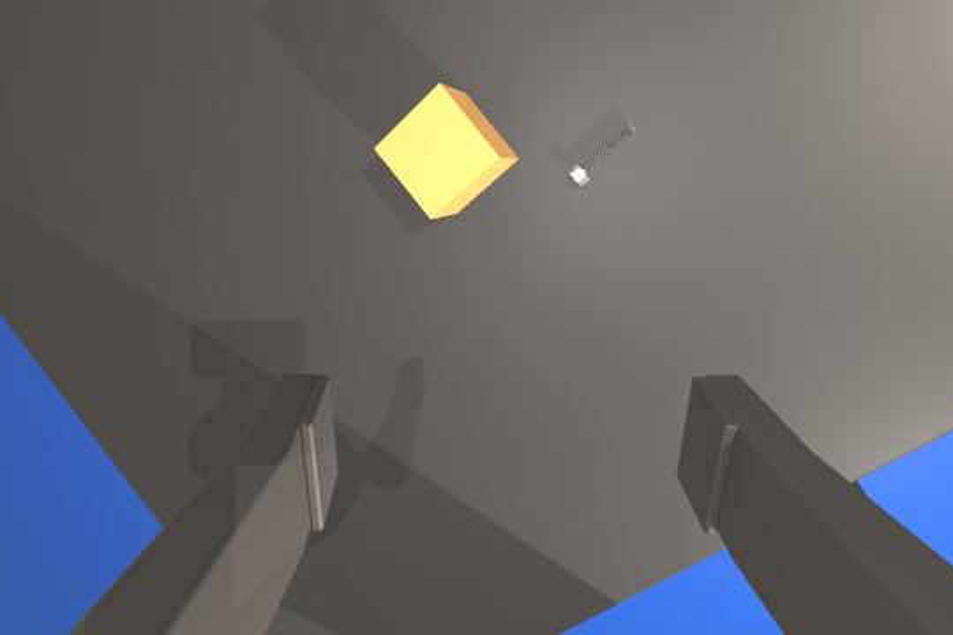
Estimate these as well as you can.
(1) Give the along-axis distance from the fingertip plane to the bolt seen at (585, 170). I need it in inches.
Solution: 9.6 inches.
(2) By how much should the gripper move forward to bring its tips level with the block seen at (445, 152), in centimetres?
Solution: 22.5 centimetres.
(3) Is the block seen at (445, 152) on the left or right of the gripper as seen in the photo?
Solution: Left.
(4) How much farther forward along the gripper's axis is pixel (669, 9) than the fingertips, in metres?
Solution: 0.255 metres.
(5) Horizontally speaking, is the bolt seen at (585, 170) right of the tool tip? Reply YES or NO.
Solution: YES.
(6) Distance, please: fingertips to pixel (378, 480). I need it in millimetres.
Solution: 325 millimetres.
